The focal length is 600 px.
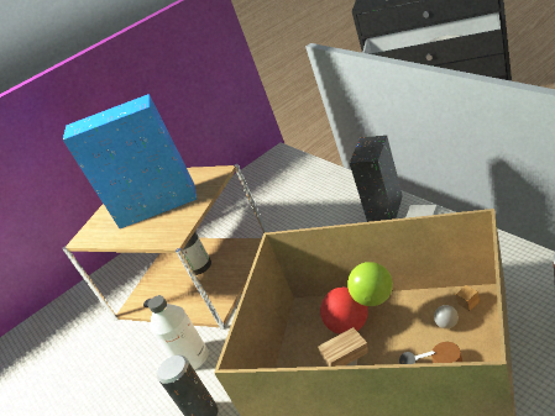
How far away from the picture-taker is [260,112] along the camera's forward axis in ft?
5.29

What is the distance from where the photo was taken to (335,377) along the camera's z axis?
811mm

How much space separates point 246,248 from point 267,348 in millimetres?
345

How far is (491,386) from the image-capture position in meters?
0.75

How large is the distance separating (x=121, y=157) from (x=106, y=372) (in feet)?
1.38

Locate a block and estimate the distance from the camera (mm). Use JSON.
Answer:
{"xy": [343, 348], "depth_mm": 947}

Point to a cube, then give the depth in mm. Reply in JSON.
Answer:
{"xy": [467, 298], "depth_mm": 998}

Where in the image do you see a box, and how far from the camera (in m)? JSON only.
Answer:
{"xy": [131, 161], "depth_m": 1.107}

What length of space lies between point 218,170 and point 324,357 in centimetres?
46.7

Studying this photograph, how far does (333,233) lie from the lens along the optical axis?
104.6 centimetres

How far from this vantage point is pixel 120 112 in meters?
1.08

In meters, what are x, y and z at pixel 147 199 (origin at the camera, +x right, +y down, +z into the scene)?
(-0.243, -0.016, 1.155)

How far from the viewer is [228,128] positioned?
5.153 ft

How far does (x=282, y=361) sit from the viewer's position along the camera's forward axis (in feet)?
3.48

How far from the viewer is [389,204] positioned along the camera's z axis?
4.031 ft

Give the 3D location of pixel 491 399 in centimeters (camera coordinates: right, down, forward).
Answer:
(27.9, 25.0, 76.9)

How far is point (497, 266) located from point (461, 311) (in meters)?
0.19
